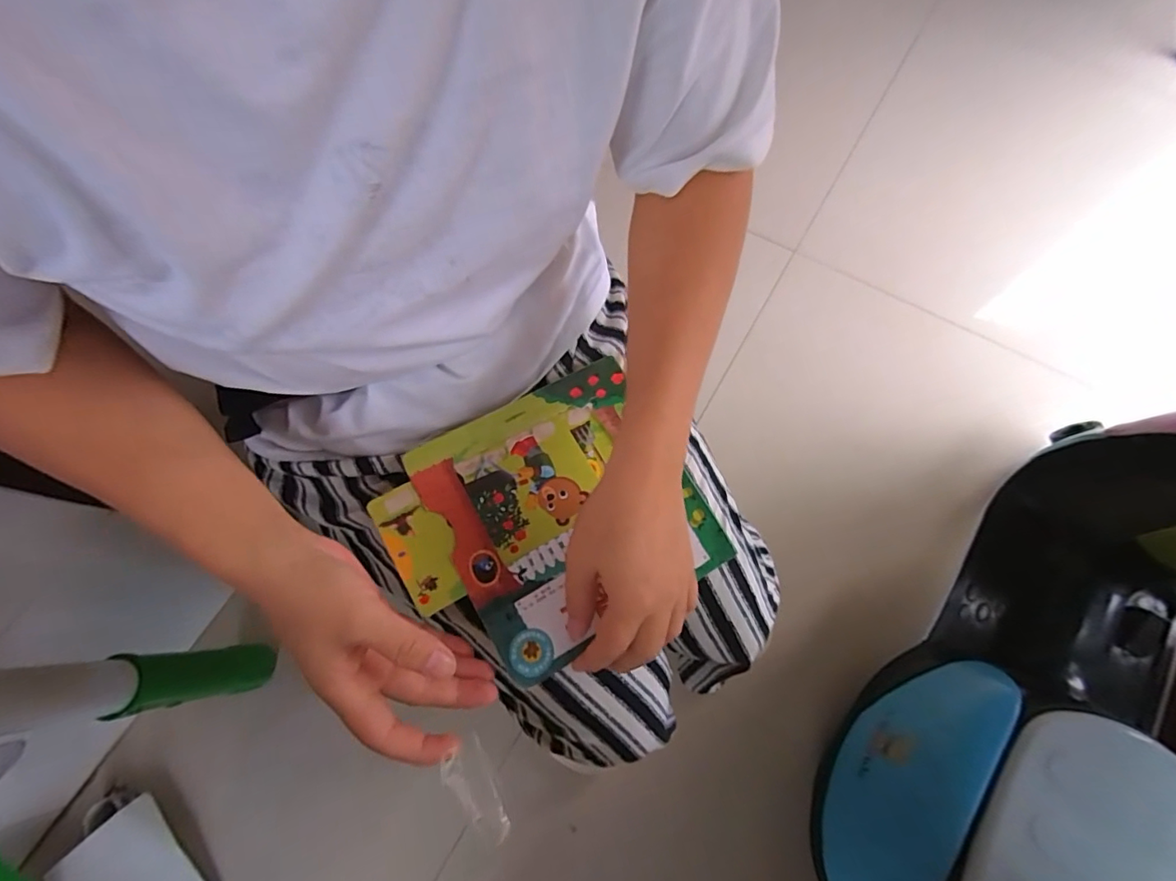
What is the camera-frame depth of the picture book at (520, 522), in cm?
37.2
